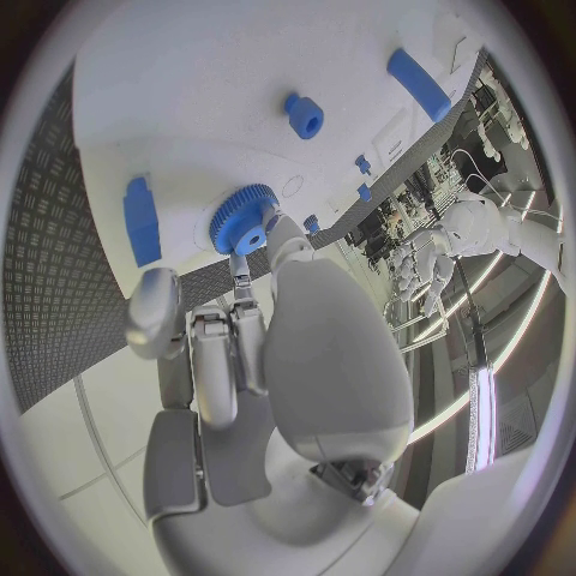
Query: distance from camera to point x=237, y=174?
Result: The depth is 3.5 in.
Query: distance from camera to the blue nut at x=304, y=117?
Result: The depth is 2.0 in.
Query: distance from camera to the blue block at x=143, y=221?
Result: The depth is 1.8 in.
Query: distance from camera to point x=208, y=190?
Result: The depth is 3.3 in.
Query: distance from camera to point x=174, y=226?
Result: The depth is 3.5 in.
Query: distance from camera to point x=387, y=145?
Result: The depth is 5.9 in.
